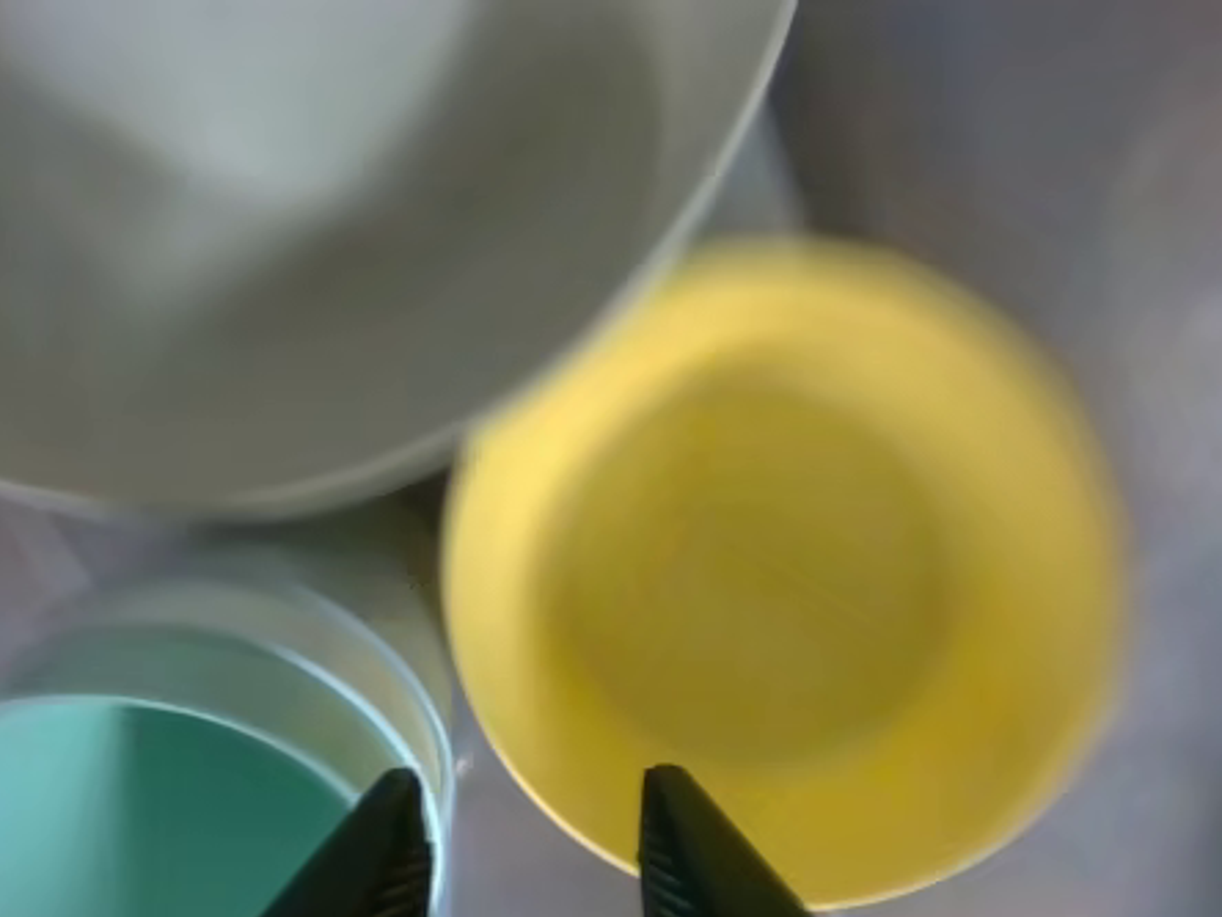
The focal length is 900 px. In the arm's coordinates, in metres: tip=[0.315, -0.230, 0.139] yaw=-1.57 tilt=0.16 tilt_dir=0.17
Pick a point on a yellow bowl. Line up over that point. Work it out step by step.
Yellow bowl: pixel (788, 549)
Spot straight below the gripper: (553, 475)
Error right in the image ≈ 0.062 m
Error up in the image ≈ -0.021 m
Image right, in the arm's axes = (cos(yaw), sin(yaw)) = (cos(-1.57), sin(-1.57)) = (0.001, -1.000)
Image up, in the arm's axes = (-sin(yaw), cos(yaw)) = (1.000, 0.001)
Move = error right × image right + error up × image up = 0.062 × (0.001, -1.000) + (-0.021) × (1.000, 0.001) = (-0.021, -0.062) m
New position = tip + move = (0.315, -0.230) + (-0.021, -0.062) = (0.294, -0.292) m
Distance to move = √((-0.021)² + (-0.062)²) = 0.065 m
Already lined up (within 0.02 m)? 0.065 ≥ 0.02, so no
